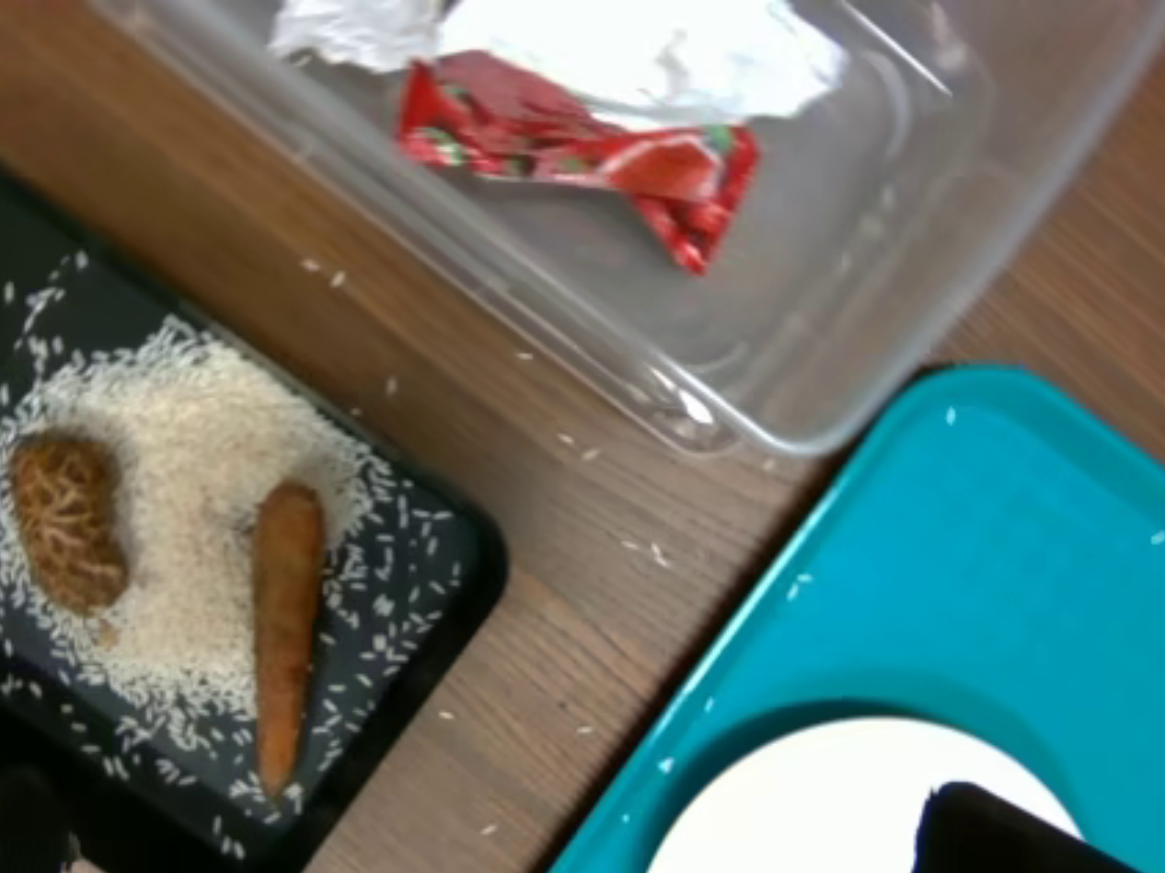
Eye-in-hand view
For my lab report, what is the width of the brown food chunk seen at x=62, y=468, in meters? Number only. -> 0.032
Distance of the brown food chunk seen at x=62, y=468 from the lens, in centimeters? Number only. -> 32.1
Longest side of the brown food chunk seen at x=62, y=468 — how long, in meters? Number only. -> 0.066
